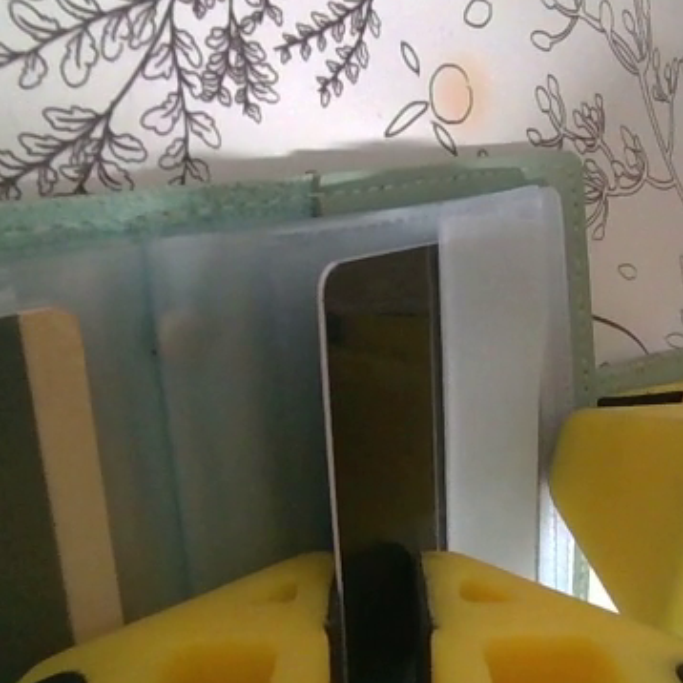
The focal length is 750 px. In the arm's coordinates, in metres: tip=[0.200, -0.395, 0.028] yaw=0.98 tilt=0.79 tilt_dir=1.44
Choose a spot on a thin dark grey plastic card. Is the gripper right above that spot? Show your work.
Thin dark grey plastic card: at (382, 392)
Where the gripper would land: (379, 588)
Gap right in the picture ≈ 0.001 m
Gap up in the picture ≈ 0.026 m
Picture right, in the arm's axes = (cos(yaw), sin(yaw)) = (cos(0.98), sin(0.98)) = (0.557, 0.830)
Picture up, in the arm's axes = (-sin(yaw), cos(yaw)) = (-0.830, 0.557)
Move = gap right × picture right + gap up × picture up = 0.001 × (0.557, 0.830) + 0.026 × (-0.830, 0.557) = (-0.021, 0.015) m
New position = tip + move = (0.200, -0.395) + (-0.021, 0.015) = (0.179, -0.380) m
Length of the move = √((-0.021)² + 0.015²) = 0.026 m
Lined up (within 0.02 m)? 0.026 ≥ 0.02, so no
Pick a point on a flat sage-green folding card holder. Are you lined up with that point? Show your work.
Flat sage-green folding card holder: at (226, 210)
Where the gripper would land: (379, 588)
Gap right in the picture ≈ -0.013 m
Gap up in the picture ≈ 0.048 m
Picture right, in the arm's axes = (cos(yaw), sin(yaw)) = (cos(0.98), sin(0.98)) = (0.557, 0.830)
Picture up, in the arm's axes = (-sin(yaw), cos(yaw)) = (-0.830, 0.557)
Move = gap right × picture right + gap up × picture up = -0.013 × (0.557, 0.830) + 0.048 × (-0.830, 0.557) = (-0.047, 0.016) m
New position = tip + move = (0.200, -0.395) + (-0.047, 0.016) = (0.153, -0.379) m
Length of the move = √((-0.047)² + 0.016²) = 0.050 m
Lined up (within 0.02 m)? 0.050 ≥ 0.02, so no
